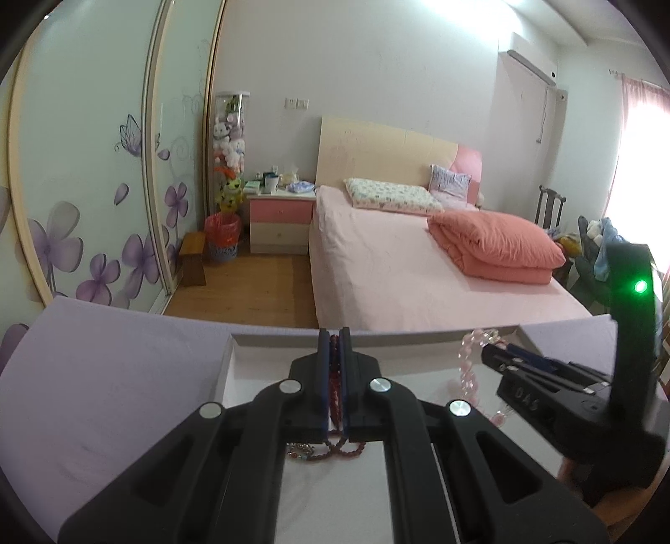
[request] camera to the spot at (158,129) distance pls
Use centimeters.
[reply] 92.2 cm
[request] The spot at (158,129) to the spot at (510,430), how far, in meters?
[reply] 1.569 m
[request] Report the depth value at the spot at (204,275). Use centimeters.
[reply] 142.1 cm
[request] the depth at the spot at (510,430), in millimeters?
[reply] 164 mm
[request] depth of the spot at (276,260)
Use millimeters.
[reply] 1797 mm
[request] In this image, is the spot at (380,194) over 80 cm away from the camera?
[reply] Yep
